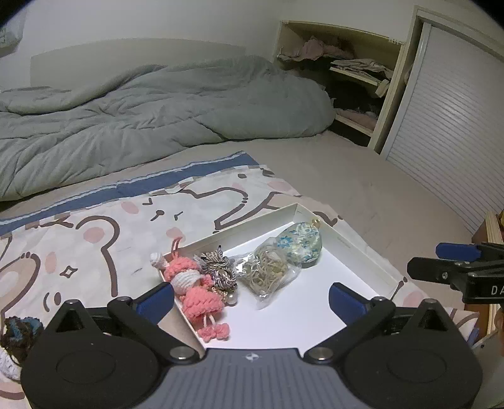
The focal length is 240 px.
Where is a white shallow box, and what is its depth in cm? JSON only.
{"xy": [298, 318], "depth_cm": 33.8}
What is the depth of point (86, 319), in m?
0.07
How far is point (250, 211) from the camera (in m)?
0.51
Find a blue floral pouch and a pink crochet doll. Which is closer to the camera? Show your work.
Blue floral pouch: at (300, 242), depth ≈ 42.0 cm
Pink crochet doll: at (200, 303), depth ≈ 28.8 cm
Depths: 28.8 < 42.0
Answer: pink crochet doll
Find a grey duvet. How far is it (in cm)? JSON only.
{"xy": [58, 138], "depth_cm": 46.8}
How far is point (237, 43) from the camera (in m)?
1.03
